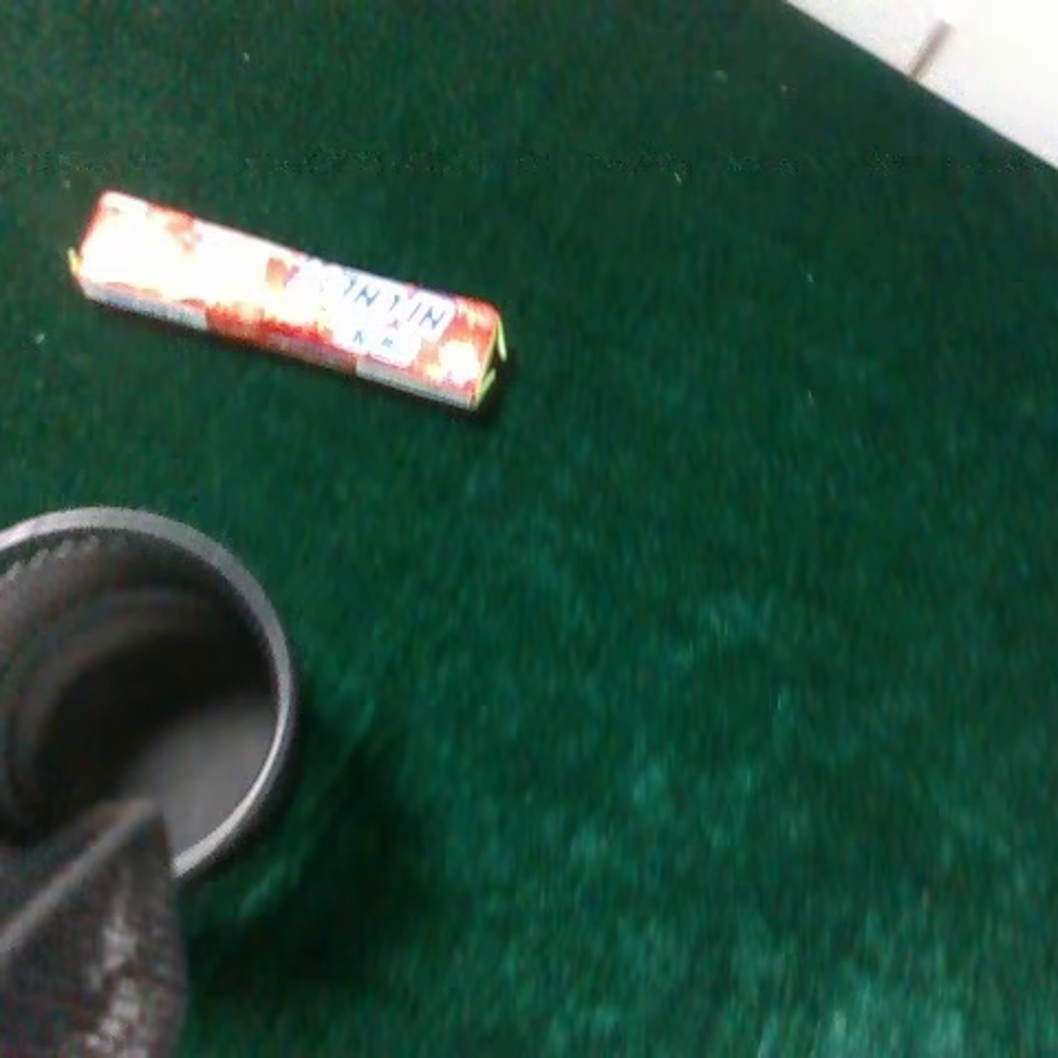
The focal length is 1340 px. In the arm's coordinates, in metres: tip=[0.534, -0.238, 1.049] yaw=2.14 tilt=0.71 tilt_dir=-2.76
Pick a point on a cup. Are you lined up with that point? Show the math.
Cup: at (106, 686)
Spot straight below the gripper: (474, 920)
Error right in the picture ~ -0.109 m
Error up in the picture ~ 0.065 m
Picture right, in the arm's axes = (cos(yaw), sin(yaw)) = (cos(2.14), sin(2.14)) = (-0.539, 0.842)
Picture up, in the arm's axes = (-sin(yaw), cos(yaw)) = (-0.842, -0.539)
Move = error right * picture right + error up * picture up = -0.109 * (-0.539, 0.842) + 0.065 * (-0.842, -0.539) = (0.004, -0.127) m
Goal = tip + move = (0.534, -0.238) + (0.004, -0.127) = (0.538, -0.365) m
Distance to move = sqrt(0.004**2 + (-0.127)**2) = 0.127 m
Lined up (within 0.02 m)? 0.127 >= 0.02, so no
